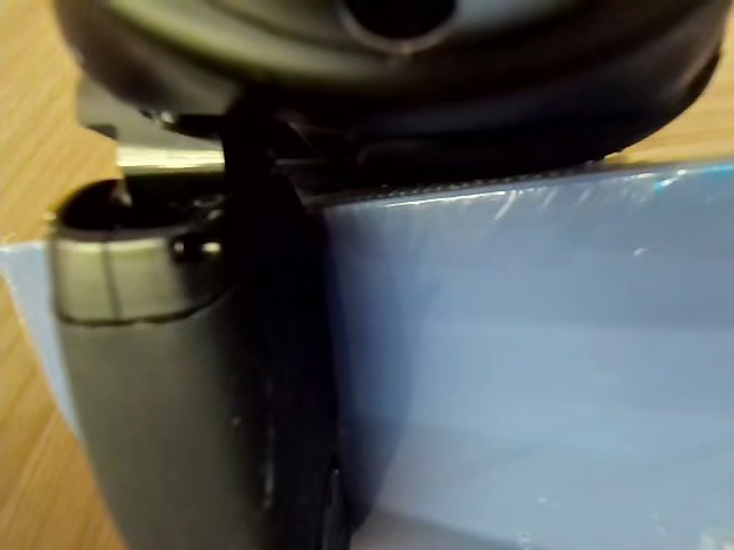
Tell me the distance between the spot at x=626, y=270 and the spot at x=406, y=221. (Unit: centimetres) A rough figure will do.
5
From the camera, how far is the spot at x=23, y=313, in centimetres? A rough figure will do.
8
Length of the straight line joining the spot at x=23, y=313 and the spot at x=473, y=279, in centimetres? A rough figure will do.
10
Guess how far the spot at x=686, y=380 is from the lens. (Unit: centimetres) A rough figure will do.
7
The spot at x=406, y=221 — depth, in centimetres? A rough figure will do.
6
what depth is the spot at x=709, y=430 at
(Unit: centimetres) A rough figure will do.
7
What's the length of the vector from the spot at x=709, y=430 to the spot at x=635, y=196, in centimetres? A rough figure will do.
5
